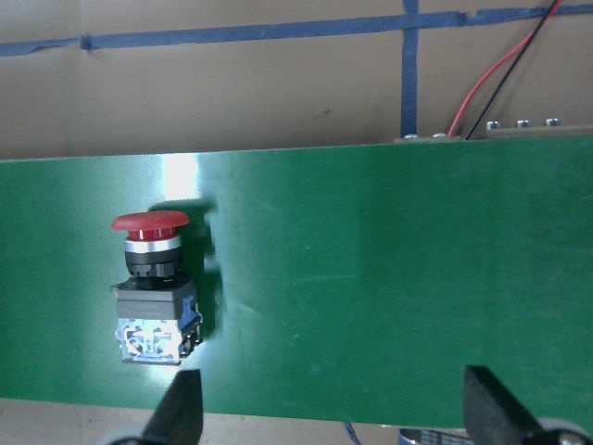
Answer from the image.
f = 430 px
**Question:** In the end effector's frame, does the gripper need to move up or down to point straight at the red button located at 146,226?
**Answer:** up

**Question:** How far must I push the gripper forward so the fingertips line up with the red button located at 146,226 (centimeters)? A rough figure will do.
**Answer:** 7

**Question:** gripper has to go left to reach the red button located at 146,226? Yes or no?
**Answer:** Yes.

